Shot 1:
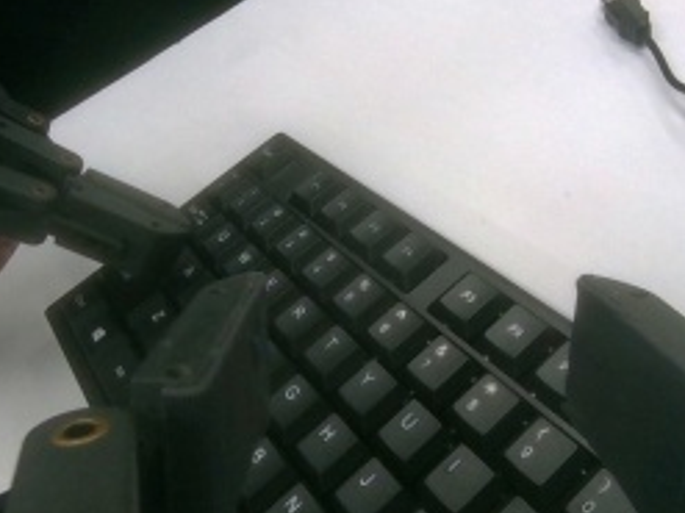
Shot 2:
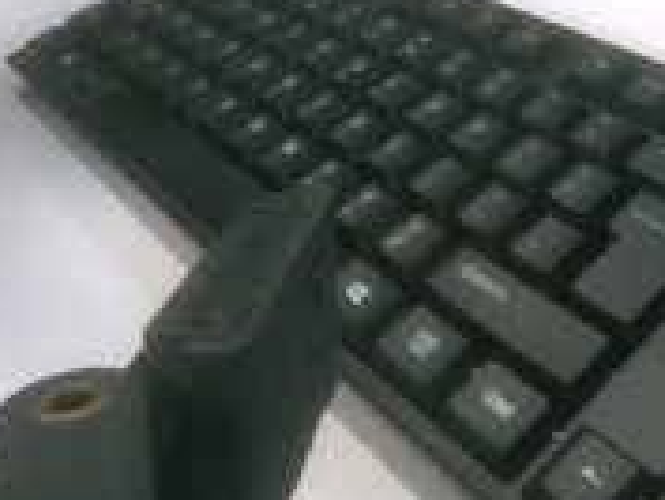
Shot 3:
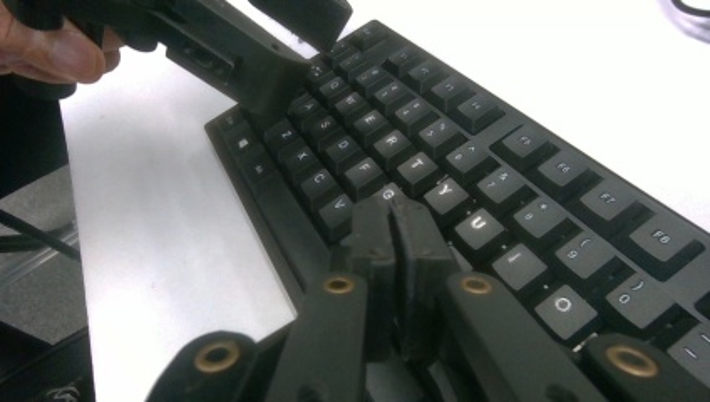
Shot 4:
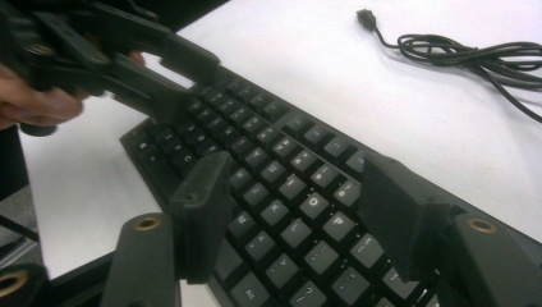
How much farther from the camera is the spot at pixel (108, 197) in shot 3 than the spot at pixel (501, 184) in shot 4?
60mm
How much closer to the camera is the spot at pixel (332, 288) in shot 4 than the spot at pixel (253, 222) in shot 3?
38mm
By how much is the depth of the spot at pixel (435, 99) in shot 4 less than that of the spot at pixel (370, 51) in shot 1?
121mm
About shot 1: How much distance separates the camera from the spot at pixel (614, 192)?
221mm
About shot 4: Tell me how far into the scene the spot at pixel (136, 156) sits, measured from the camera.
241mm
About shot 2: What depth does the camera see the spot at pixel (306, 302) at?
84mm
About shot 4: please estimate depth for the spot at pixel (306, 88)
267mm
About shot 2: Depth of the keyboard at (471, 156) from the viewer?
219mm
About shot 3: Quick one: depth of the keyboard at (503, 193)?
139mm
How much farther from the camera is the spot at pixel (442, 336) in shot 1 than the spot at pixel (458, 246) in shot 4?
114mm
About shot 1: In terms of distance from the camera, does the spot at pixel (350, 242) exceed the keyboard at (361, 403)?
yes
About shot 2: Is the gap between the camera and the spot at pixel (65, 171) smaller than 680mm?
yes
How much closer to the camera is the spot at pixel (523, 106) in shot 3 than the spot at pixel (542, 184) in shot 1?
45mm
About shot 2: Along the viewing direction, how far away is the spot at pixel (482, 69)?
243mm
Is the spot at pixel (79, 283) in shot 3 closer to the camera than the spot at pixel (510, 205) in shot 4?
no
